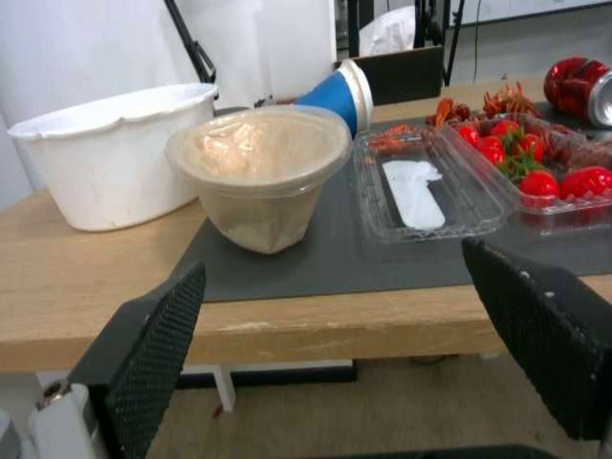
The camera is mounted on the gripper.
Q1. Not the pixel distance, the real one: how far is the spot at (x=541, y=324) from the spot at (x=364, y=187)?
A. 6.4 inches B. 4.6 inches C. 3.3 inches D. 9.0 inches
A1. D

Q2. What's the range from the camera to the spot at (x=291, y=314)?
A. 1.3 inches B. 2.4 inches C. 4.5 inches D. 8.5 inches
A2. D

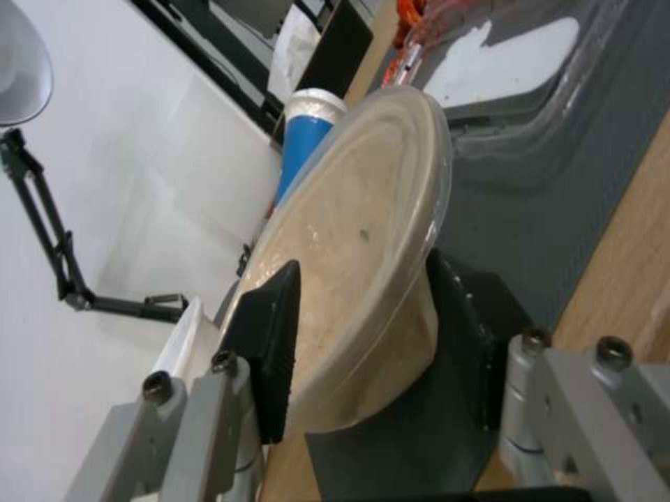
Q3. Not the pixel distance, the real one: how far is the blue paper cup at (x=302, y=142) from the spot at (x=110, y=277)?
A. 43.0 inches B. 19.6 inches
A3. B

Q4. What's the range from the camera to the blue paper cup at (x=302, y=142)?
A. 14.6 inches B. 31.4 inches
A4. A

